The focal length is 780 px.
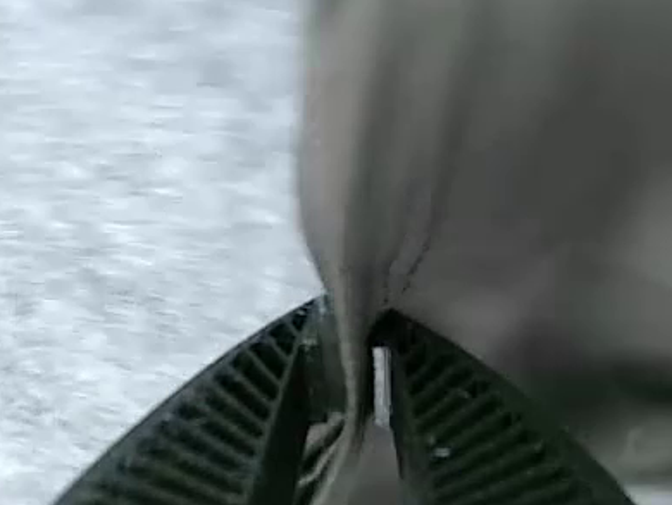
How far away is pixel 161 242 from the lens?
176 millimetres

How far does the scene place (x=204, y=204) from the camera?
0.17 m

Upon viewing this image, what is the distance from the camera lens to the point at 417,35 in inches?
5.49

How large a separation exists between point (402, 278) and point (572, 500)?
79 mm

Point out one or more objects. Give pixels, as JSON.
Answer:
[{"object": "shirt", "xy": [610, 171]}]

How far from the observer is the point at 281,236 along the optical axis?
0.573 feet

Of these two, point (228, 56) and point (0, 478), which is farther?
point (0, 478)

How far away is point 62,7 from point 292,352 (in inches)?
3.20

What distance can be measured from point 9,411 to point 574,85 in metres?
0.16

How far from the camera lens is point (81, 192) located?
17.0 cm

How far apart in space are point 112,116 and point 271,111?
3.2cm

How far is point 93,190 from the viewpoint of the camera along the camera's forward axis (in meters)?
0.17

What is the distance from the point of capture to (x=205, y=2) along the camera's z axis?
0.15 meters

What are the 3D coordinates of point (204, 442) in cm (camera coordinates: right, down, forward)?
(-1.6, 2.2, 9.7)

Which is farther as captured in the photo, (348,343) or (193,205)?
(193,205)

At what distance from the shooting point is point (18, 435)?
210mm

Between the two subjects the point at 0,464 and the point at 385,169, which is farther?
the point at 0,464

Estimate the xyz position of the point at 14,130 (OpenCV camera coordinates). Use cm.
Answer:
(-6.5, -2.5, 16.2)
